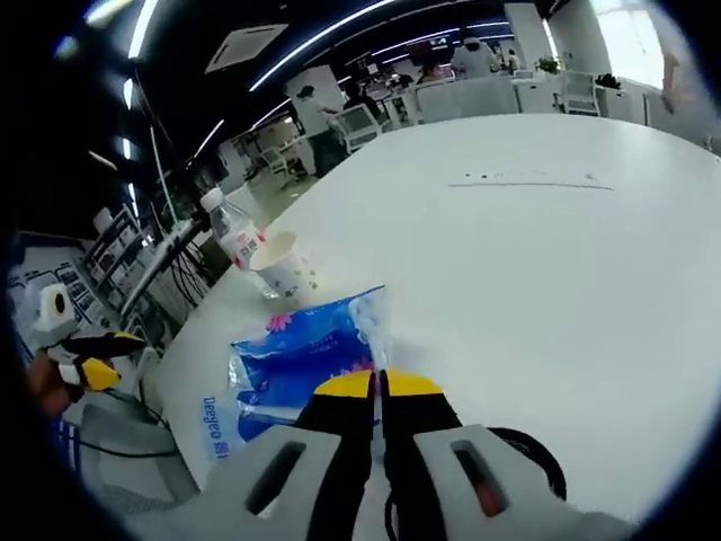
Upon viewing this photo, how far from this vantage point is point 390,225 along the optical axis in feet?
1.157

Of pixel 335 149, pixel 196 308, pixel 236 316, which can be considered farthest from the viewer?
pixel 335 149

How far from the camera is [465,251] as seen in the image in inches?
9.98

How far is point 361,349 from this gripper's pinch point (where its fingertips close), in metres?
0.018

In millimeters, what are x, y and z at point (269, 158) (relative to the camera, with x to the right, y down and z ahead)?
(-2065, -2175, 4274)

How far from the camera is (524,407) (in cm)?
11.8

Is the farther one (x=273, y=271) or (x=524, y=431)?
(x=273, y=271)

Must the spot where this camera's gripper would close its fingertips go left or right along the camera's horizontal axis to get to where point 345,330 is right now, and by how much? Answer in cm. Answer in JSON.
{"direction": "left", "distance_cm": 2.6}

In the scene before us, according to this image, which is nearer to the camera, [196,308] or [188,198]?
[196,308]

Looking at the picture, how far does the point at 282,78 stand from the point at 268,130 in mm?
1263

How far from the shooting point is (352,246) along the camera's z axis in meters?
0.353

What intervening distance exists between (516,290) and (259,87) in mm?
5822

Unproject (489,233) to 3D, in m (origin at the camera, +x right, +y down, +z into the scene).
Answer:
(0.142, -0.036, 0.259)

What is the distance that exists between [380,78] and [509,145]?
11.042 ft

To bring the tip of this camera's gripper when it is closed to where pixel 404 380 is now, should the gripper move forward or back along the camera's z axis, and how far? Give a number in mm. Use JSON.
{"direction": "back", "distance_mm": 35}

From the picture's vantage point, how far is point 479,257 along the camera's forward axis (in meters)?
0.239

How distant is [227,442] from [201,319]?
1.010 feet

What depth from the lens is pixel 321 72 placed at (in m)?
3.405

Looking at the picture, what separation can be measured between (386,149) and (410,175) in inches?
12.45

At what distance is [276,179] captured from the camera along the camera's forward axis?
4429 mm

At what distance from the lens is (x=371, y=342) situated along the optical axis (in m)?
0.130

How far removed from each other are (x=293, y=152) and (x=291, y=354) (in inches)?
186.55

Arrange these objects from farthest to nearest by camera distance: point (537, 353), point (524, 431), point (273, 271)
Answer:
point (273, 271), point (537, 353), point (524, 431)

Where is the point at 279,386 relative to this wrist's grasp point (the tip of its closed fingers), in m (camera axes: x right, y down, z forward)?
(-0.077, 0.033, 0.021)

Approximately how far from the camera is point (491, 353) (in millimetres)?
161

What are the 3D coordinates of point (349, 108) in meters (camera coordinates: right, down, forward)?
(-0.230, -1.750, 2.282)

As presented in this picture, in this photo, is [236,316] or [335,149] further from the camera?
[335,149]
